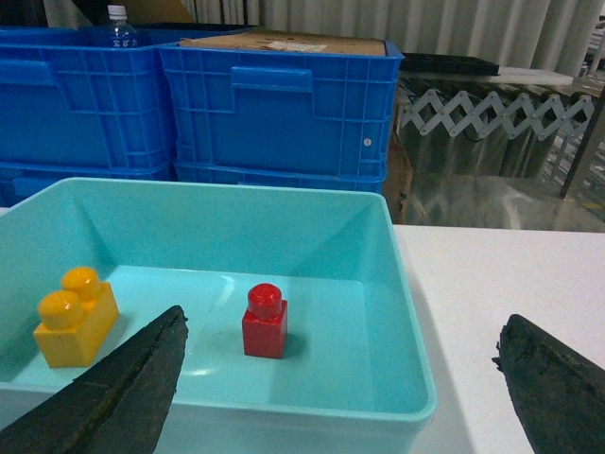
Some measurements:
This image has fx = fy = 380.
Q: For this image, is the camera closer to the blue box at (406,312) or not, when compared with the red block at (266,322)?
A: Yes.
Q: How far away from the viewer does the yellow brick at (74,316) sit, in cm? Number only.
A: 27.5
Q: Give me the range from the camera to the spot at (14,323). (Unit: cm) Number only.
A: 30.7
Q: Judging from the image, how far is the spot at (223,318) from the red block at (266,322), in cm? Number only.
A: 7.4
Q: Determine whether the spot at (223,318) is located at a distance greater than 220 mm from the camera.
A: Yes.
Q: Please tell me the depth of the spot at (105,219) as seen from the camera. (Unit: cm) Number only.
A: 38.9
